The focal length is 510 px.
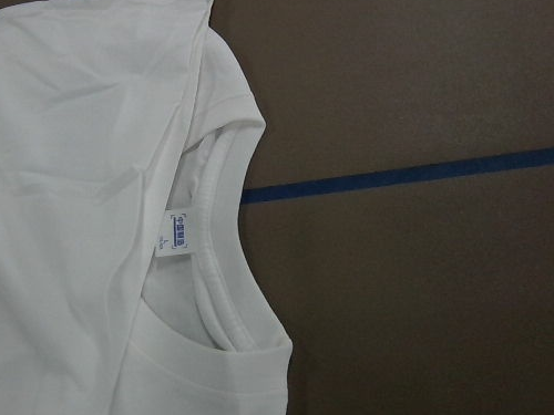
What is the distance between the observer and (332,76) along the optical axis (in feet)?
1.117

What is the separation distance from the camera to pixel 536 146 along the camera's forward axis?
0.290 metres

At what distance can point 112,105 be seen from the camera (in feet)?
1.232

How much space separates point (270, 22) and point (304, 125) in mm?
97

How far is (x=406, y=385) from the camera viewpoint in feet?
0.832

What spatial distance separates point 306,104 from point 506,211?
0.449 feet

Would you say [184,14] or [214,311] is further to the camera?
[184,14]

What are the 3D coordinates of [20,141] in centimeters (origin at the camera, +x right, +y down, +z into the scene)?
(-19.4, -5.0, 37.9)

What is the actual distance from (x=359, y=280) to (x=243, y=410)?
9.1 centimetres

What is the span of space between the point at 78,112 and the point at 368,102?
0.215 meters

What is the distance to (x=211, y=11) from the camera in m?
0.394

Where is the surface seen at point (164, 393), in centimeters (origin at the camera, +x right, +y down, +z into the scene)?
(-6.1, 10.0, 27.5)

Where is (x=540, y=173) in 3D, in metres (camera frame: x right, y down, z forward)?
(0.142, -0.019, 0.284)

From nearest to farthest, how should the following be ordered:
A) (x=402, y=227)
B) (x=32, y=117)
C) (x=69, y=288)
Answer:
(x=402, y=227)
(x=69, y=288)
(x=32, y=117)

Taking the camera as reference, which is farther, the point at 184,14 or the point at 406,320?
the point at 184,14

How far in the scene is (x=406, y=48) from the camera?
33.7 cm

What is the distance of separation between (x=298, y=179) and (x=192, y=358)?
4.76 inches

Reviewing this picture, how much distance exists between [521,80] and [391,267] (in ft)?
0.458

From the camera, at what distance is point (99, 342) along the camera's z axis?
0.291 metres

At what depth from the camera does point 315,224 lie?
299 millimetres

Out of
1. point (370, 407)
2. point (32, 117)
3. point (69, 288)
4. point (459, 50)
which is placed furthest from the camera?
point (32, 117)

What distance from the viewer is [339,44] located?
350mm
